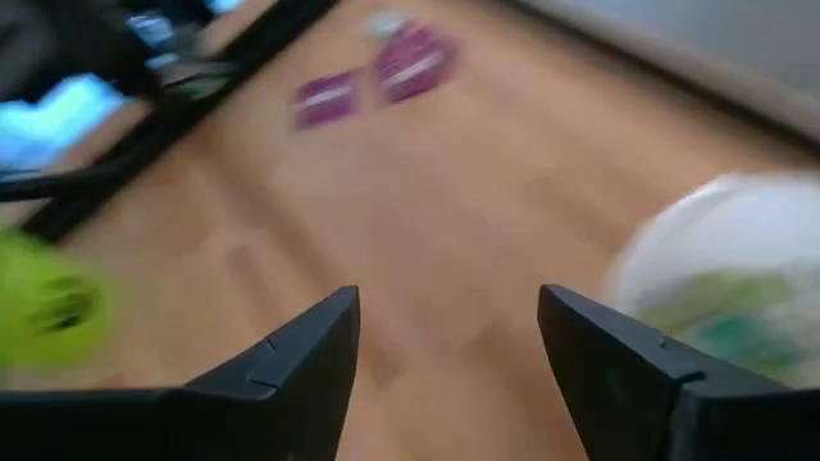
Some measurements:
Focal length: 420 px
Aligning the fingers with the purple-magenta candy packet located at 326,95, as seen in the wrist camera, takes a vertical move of 0.033 meters up.
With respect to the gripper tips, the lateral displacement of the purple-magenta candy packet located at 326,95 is 0.122 meters left.
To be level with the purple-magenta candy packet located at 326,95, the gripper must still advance 0.429 meters.
